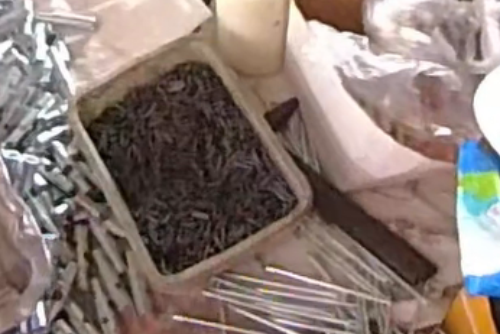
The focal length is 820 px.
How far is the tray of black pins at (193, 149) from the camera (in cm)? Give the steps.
Edges: (127, 68), (247, 263)
Physical size ≈ 16.6 cm
Size in pixels = √((247 − 127)² + (263 − 68)²) = 229 px
Distance from the camera = focal length × physical size / size in pixels = 820 × 16.6 / 229 = 59.4 cm
